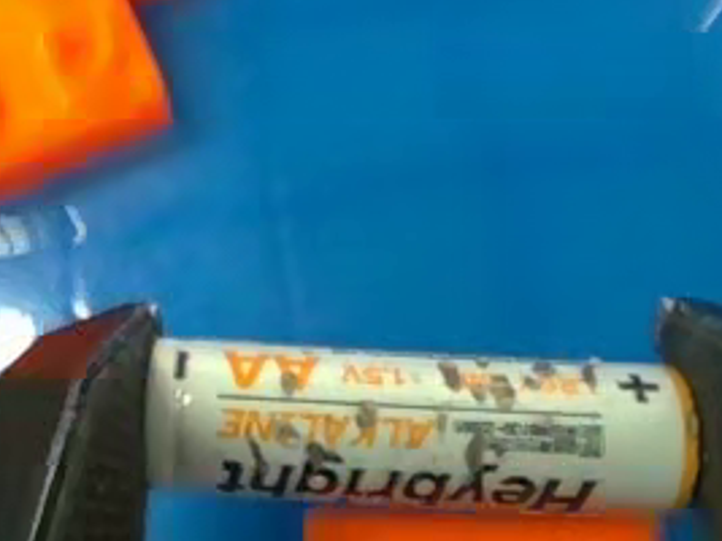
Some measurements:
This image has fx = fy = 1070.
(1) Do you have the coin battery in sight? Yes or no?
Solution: No
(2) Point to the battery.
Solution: <420, 431>
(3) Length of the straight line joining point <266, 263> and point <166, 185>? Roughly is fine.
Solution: 17 mm
